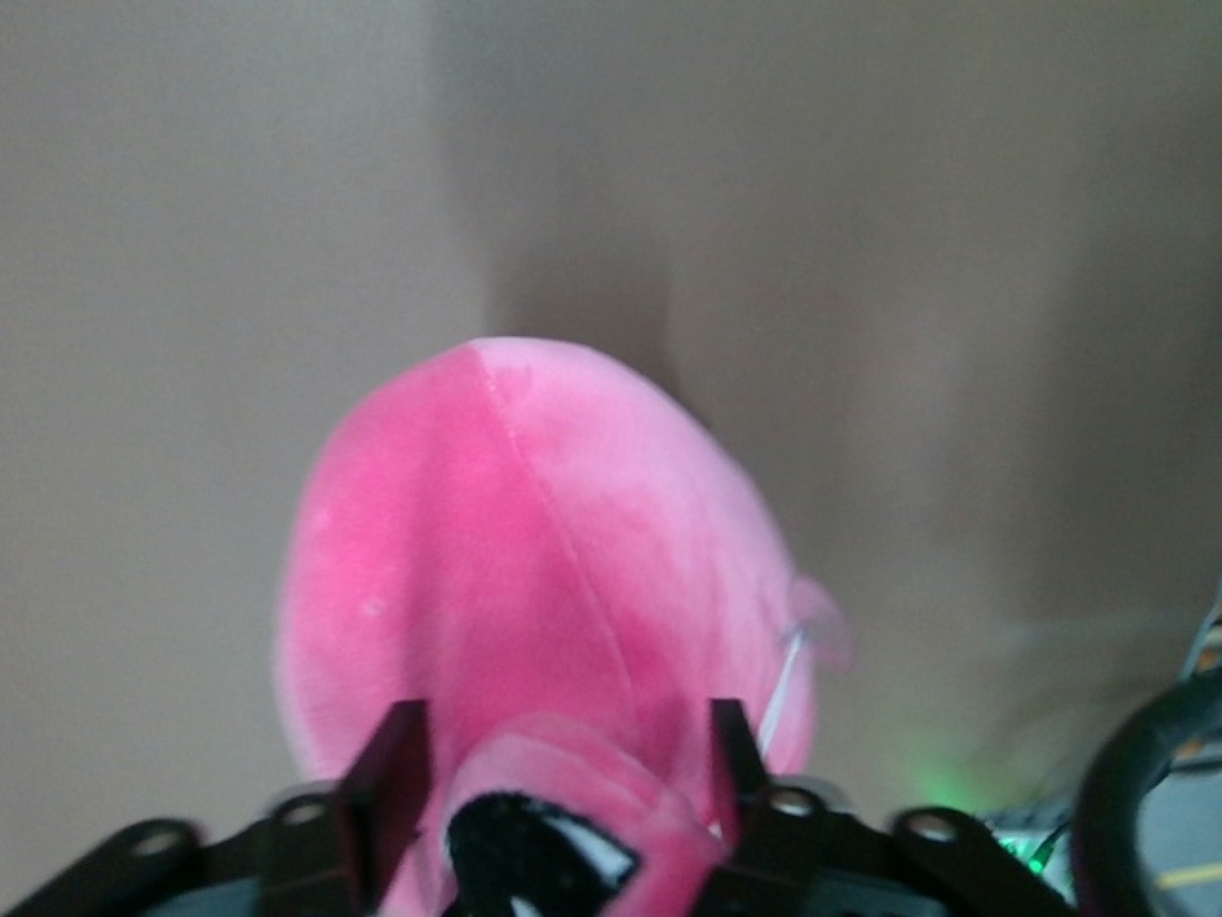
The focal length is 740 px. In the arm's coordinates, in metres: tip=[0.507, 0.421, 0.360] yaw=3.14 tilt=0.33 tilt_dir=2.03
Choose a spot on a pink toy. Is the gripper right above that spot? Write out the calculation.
Pink toy: at (531, 553)
Going straight down, the gripper lands at: (564, 712)
Error right in the picture ≈ -0.004 m
Error up in the picture ≈ 0.021 m
Picture right, in the arm's axes = (cos(yaw), sin(yaw)) = (cos(3.14), sin(3.14)) = (-1.000, 0.002)
Picture up, in the arm's axes = (-sin(yaw), cos(yaw)) = (-0.002, -1.000)
Move = error right × picture right + error up × picture up = -0.004 × (-1.000, 0.002) + 0.021 × (-0.002, -1.000) = (0.004, -0.021) m
Target = tip + move = (0.507, 0.421) + (0.004, -0.021) = (0.511, 0.400) m
Length of the move = √(0.004² + (-0.021)²) = 0.021 m
Lined up (within 0.02 m)? 0.021 ≥ 0.02, so no
